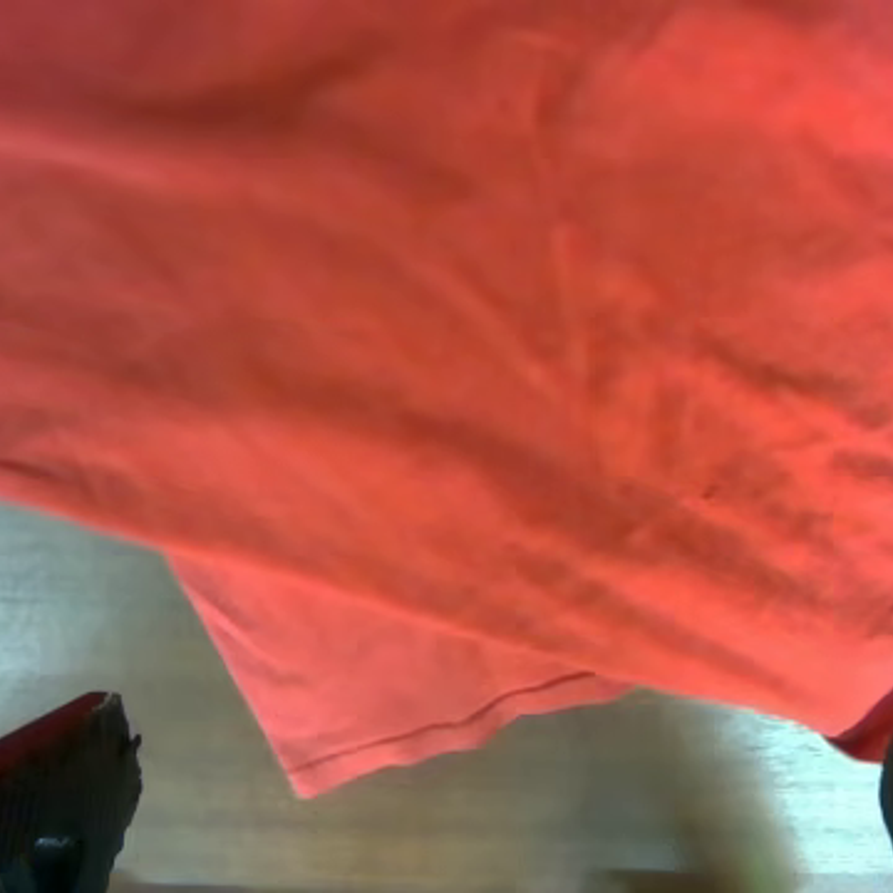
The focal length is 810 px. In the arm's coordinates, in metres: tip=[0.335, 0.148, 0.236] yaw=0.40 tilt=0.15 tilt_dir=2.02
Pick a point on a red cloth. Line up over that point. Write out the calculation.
Red cloth: pixel (507, 313)
Where the gripper would land: (516, 363)
Gap right in the image ≈ -0.004 m
Gap up in the image ≈ 0.020 m
Image right, in the arm's axes = (cos(yaw), sin(yaw)) = (cos(0.40), sin(0.40)) = (0.921, 0.389)
Image up, in the arm's axes = (-sin(yaw), cos(yaw)) = (-0.389, 0.921)
Move = gap right × image right + gap up × image up = -0.004 × (0.921, 0.389) + 0.020 × (-0.389, 0.921) = (-0.011, 0.017) m
New position = tip + move = (0.335, 0.148) + (-0.011, 0.017) = (0.324, 0.165) m
Distance to move = √((-0.011)² + 0.017²) = 0.02025 m
Lined up before the move (within 0.02 m)? 0.02025 ≥ 0.02, so no
